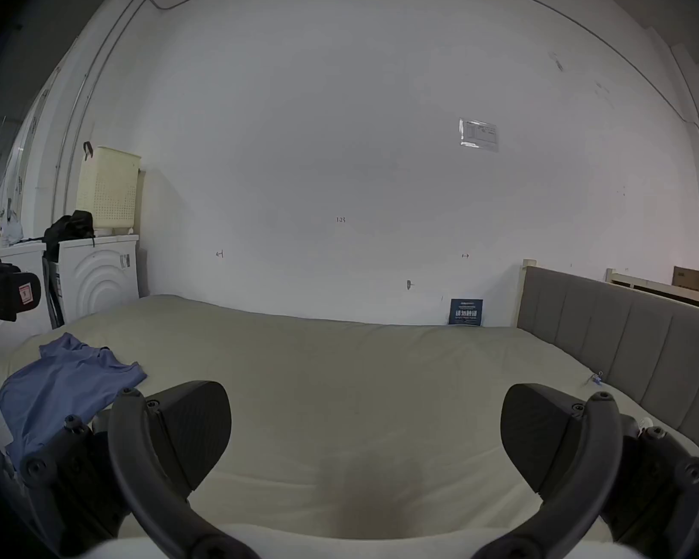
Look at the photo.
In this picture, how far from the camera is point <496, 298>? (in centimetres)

108.4 cm

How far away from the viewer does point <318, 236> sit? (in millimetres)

1100 mm

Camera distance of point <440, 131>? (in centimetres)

97.2 cm

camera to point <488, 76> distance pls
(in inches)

34.4 in

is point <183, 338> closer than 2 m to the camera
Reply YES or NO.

YES

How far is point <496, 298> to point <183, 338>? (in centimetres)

138.7 cm

